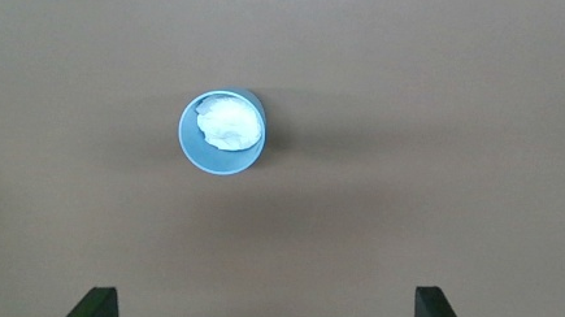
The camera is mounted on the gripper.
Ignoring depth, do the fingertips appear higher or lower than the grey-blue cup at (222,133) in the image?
lower
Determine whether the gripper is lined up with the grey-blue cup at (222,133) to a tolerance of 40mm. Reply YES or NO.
NO
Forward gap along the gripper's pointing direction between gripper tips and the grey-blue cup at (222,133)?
around 347mm
